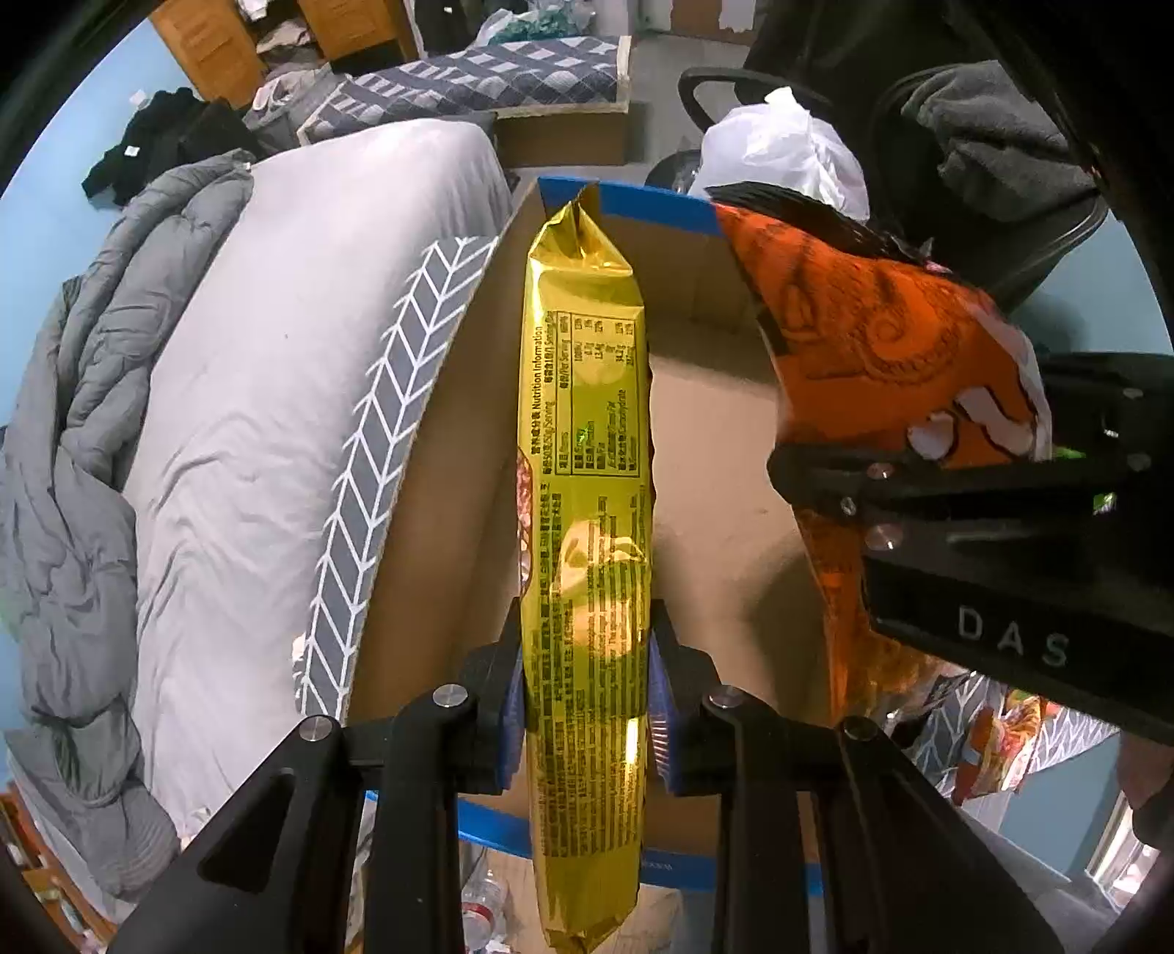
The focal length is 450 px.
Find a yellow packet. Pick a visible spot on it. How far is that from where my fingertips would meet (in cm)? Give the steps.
Where the fingertips would meet: pixel (583, 610), depth ≈ 13.1 cm
Yellow packet: pixel (585, 461), depth ≈ 9.2 cm
Forward = object depth - fingertip depth = 9.2 - 13.1 = -3.9 cm
Right of the fingertips ≈ 0.0 cm
Down from the fingertips ≈ -4.1 cm
Total distance = √(forward² + right² + down²) = √((-3.9)² + 0.0² + (-4.1)²) = 5.7 cm
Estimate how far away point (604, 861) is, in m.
0.09
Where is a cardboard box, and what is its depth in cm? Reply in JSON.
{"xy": [731, 574], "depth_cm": 24.9}
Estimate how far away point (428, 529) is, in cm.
18.7
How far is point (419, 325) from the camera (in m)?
0.30
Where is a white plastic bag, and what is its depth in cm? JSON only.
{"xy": [776, 144], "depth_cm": 39.9}
